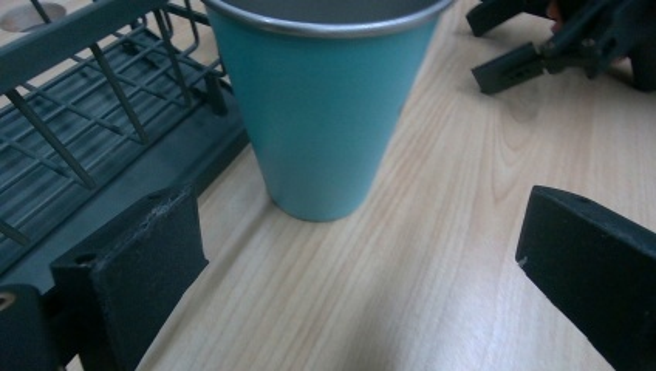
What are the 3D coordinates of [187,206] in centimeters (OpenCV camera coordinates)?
(-3.3, 0.5, 8.0)

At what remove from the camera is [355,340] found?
5.65 inches

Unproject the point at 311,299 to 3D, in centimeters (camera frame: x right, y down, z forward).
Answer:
(-0.8, 5.2, 15.3)

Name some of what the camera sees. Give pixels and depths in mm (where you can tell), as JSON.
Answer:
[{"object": "wire basket", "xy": [93, 132]}, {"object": "teal cup", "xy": [325, 99], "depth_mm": 99}]

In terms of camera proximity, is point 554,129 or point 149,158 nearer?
point 149,158

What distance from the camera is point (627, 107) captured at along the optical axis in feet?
0.804

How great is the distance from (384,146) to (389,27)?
0.206 ft

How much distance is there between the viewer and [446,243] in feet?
0.567

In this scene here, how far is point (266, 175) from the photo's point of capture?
15.8cm

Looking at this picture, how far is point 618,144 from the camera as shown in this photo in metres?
0.222

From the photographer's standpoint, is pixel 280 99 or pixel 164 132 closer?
pixel 280 99

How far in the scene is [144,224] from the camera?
66 millimetres

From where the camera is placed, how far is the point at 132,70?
19.2cm

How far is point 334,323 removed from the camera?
0.483 feet

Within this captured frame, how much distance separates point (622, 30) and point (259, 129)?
217 millimetres

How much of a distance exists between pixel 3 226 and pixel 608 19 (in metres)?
0.305

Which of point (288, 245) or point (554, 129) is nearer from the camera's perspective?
point (288, 245)

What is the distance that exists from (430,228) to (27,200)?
18.9 centimetres
